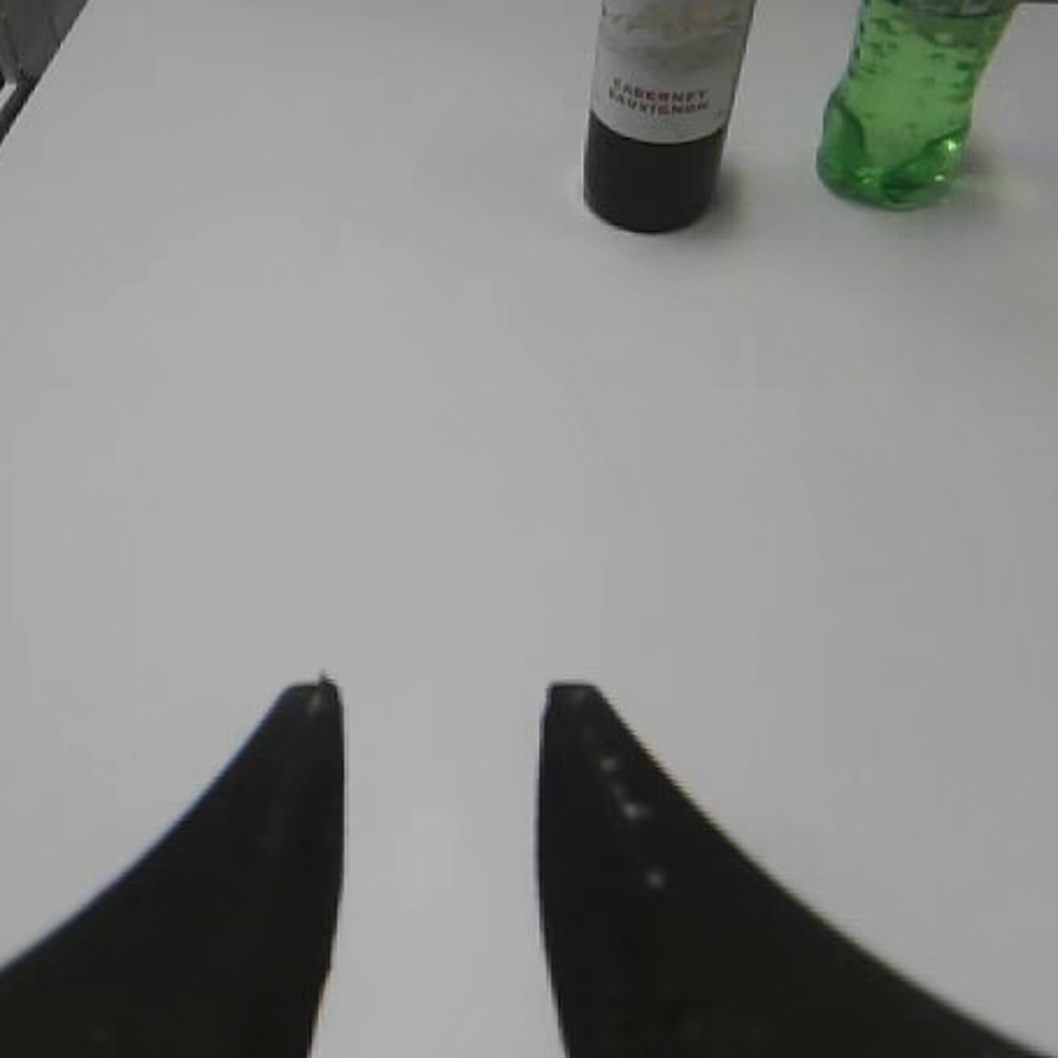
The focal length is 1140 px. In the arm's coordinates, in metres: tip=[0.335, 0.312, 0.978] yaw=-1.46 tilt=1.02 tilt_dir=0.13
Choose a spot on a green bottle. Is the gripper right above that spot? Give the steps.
Green bottle: pixel (938, 5)
Spot straight below the gripper: below the image
Offset right in the image ~ 0.197 m
Offset up in the image ~ 0.380 m
Image right, in the arm's axes = (cos(yaw), sin(yaw)) = (cos(-1.46), sin(-1.46)) = (0.111, -0.994)
Image up, in the arm's axes = (-sin(yaw), cos(yaw)) = (0.994, 0.111)
Move = offset right * image right + offset up * image up = 0.197 * (0.111, -0.994) + 0.380 * (0.994, 0.111) = (0.400, -0.154) m
New position = tip + move = (0.335, 0.312) + (0.400, -0.154) = (0.735, 0.158) m
Length of the move = sqrt(0.400**2 + (-0.154)**2) = 0.429 m
Lined up (within 0.02 m)? 0.429 >= 0.02, so no
